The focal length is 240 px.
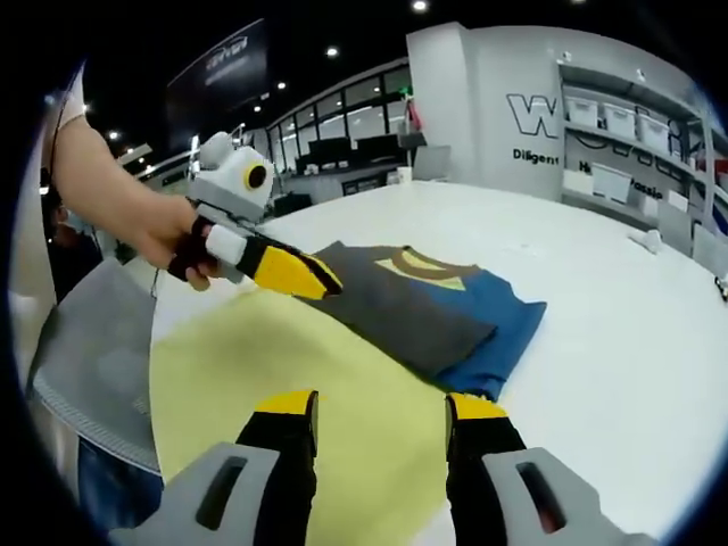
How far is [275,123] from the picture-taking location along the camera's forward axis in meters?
4.927

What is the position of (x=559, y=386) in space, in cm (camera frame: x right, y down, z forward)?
(15.8, 8.8, 15.2)

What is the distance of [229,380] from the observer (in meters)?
0.196

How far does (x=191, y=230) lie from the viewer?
0.153 meters

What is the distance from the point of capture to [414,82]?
2038 mm

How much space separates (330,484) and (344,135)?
5.072 m

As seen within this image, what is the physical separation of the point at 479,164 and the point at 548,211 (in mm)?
2027

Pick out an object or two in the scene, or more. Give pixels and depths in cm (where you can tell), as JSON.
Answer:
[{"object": "template", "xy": [284, 365], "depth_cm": 21.3}, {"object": "white table", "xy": [614, 342]}, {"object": "garment", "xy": [421, 300], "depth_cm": 27.6}]

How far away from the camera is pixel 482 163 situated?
7.377ft

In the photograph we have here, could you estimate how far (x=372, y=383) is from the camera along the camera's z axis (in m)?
0.190

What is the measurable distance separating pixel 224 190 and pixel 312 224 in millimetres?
464

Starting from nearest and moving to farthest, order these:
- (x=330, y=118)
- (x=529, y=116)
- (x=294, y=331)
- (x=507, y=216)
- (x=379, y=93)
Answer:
(x=294, y=331), (x=507, y=216), (x=529, y=116), (x=379, y=93), (x=330, y=118)

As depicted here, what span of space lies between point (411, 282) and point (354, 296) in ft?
0.250

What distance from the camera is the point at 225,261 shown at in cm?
14.8

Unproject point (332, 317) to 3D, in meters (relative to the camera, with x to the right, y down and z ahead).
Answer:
(-0.051, 0.038, 0.272)

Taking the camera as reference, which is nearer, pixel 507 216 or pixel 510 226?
pixel 510 226

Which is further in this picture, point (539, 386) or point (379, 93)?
point (379, 93)

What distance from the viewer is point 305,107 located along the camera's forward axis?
4.284 m
